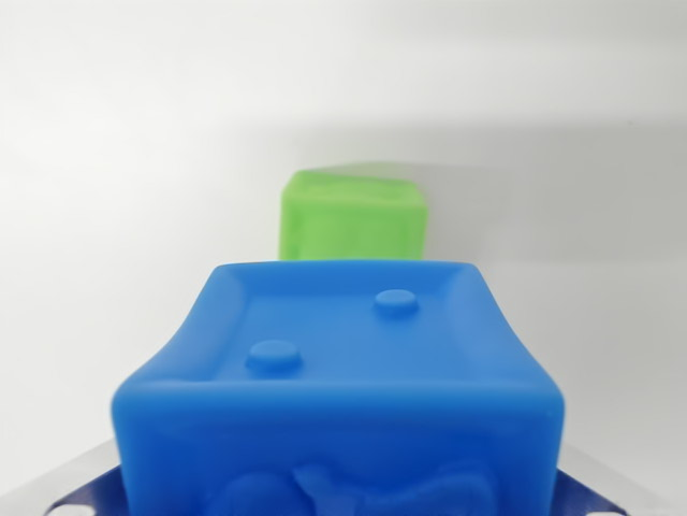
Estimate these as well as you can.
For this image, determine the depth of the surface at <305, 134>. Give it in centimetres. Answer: 24 cm.
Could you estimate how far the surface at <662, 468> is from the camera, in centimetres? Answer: 29 cm.
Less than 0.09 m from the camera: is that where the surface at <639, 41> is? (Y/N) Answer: N.
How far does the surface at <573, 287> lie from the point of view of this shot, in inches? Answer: 10 in.
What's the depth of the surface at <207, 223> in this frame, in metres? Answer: 0.25 m.
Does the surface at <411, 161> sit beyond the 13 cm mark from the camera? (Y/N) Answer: Y.
